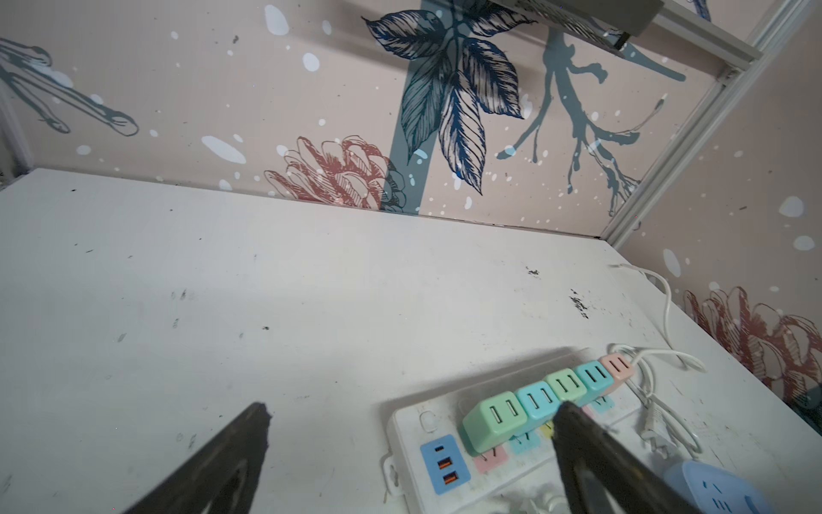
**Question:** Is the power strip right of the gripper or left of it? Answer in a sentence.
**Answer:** To bring the tool in line with the power strip, nudge it right.

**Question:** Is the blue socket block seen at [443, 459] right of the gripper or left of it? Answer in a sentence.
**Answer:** To bring the tool in line with the blue socket block seen at [443, 459], nudge it right.

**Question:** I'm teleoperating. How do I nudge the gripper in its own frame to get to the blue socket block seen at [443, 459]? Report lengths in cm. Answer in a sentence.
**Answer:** The fingertips will meet the blue socket block seen at [443, 459] after a gripper-frame move of 3.1 centimetres right, 16.5 centimetres down and 8.0 centimetres forward.

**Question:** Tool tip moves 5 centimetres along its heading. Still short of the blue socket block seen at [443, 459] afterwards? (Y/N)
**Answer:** Y.

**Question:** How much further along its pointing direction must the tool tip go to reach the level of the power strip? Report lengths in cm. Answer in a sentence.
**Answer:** The remaining forward travel before the fingers are even with the power strip is 10.1 centimetres.

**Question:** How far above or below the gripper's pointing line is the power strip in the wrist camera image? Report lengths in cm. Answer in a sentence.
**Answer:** In the wrist view, the vertical jog that puts the tool tip in line with the power strip is 15.5 centimetres down.

